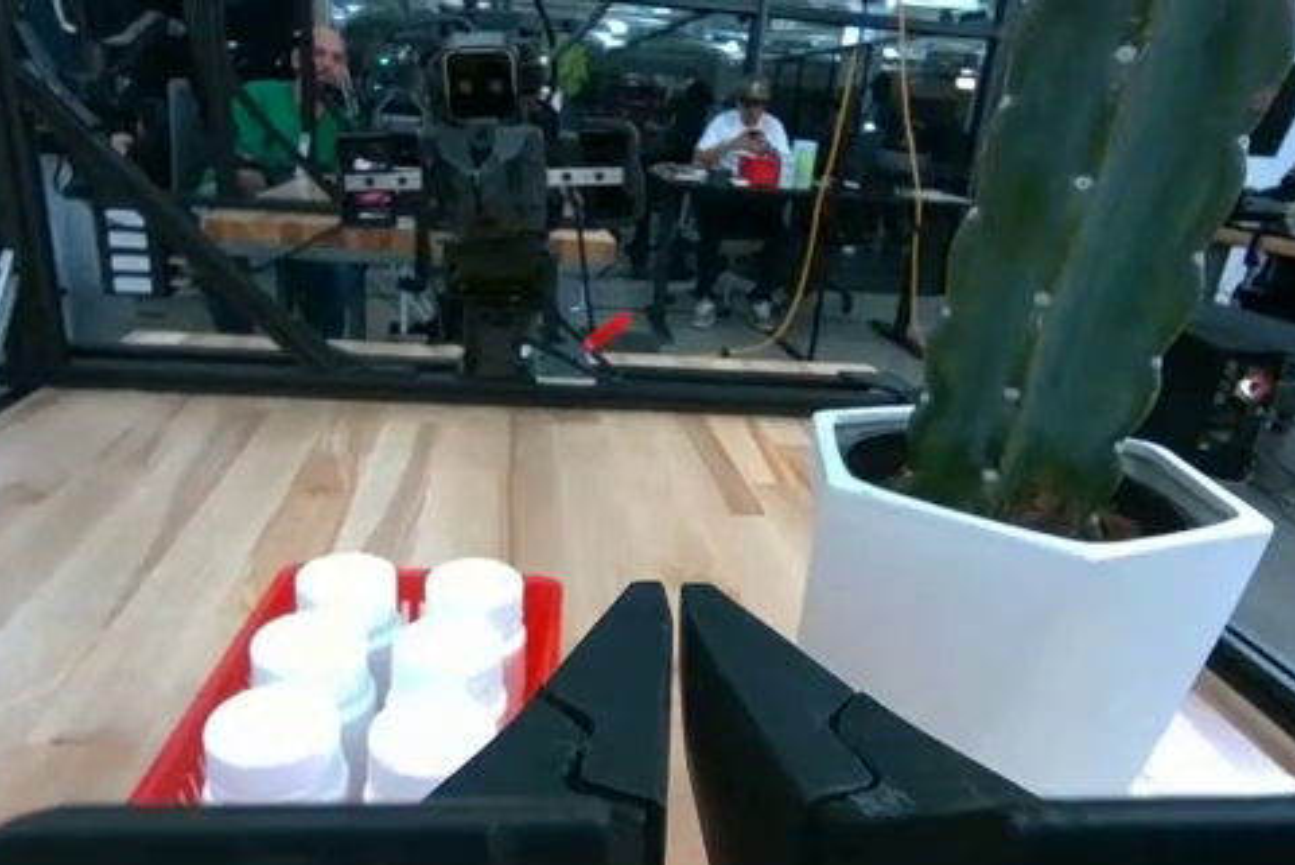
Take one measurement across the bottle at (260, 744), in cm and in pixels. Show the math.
Actual span ≈ 3.4 cm
Endpoints: (206, 746), (338, 742)
Span in pixels = sqrt((338 - 206)^2 + (746 - 742)^2) = 132 px
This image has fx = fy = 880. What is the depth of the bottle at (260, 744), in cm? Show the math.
Distance from the camera = focal length * actual span / span in pixels = 880 * 3.4 / 132 = 22.7 cm
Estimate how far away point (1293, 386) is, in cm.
324.9
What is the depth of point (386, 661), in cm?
30.5
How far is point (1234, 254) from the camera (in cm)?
347.5
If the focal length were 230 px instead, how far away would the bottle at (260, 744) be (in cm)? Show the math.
Distance from the camera = focal length * actual span / span in pixels = 230 * 3.4 / 132 = 5.9 cm
